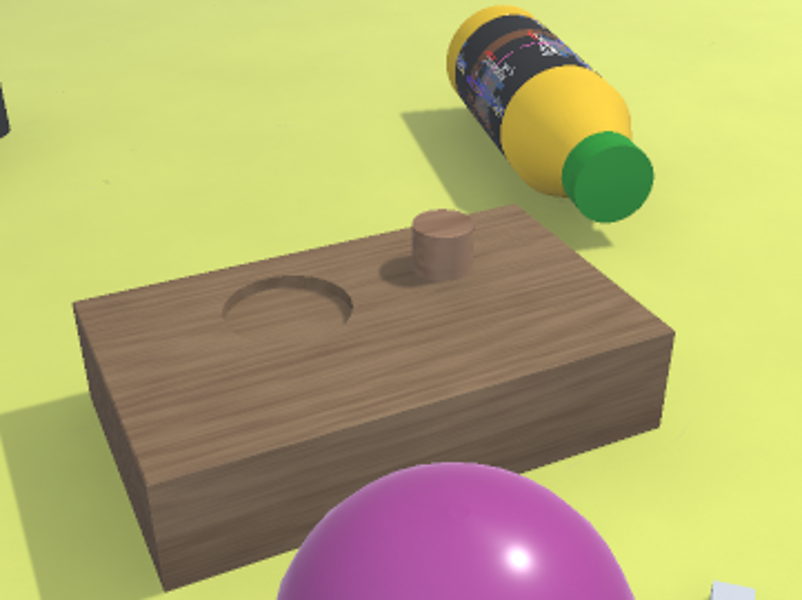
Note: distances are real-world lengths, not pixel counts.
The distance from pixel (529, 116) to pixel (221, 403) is 19.3 cm.
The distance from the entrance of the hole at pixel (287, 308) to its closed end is 0.4 cm.
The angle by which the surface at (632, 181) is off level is 90°.
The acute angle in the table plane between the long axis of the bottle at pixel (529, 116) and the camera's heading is 13°.
